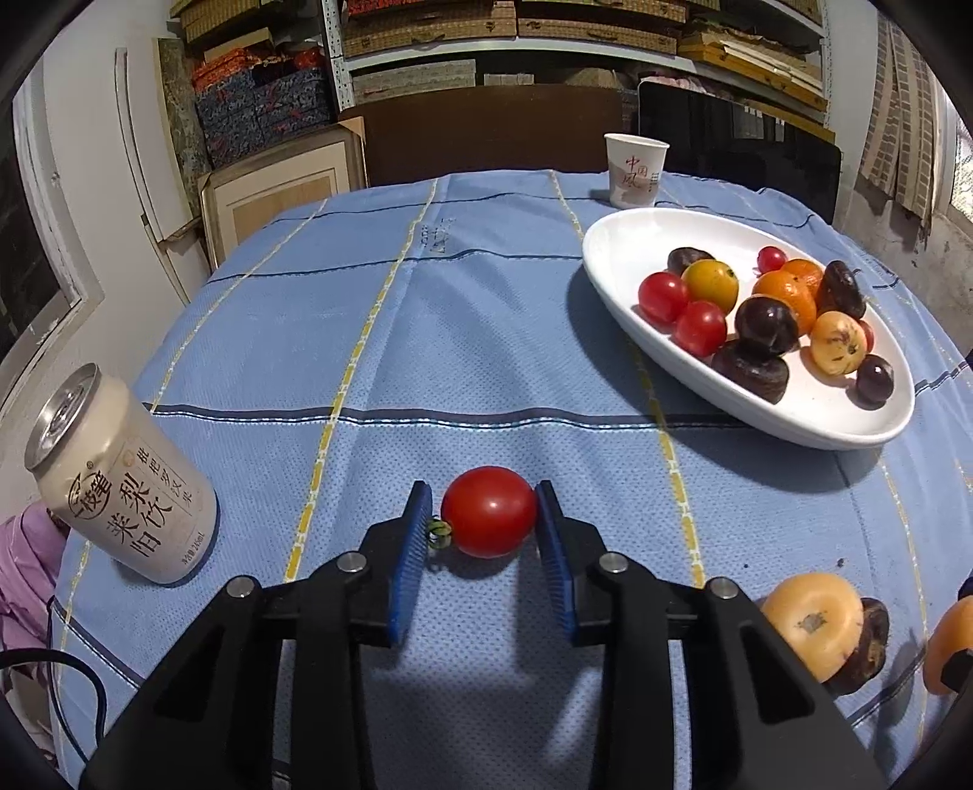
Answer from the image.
How much jaw opening does the red tomato at pixel <488, 505> require? No need to be exact.
3 centimeters.
distance from camera to the red tomato at pixel <488, 505>? No need to be exact.
11 centimeters.
